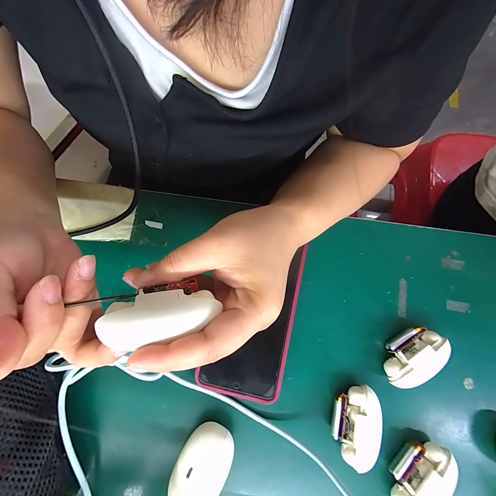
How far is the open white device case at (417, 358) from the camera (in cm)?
23.1
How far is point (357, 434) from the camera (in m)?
0.20
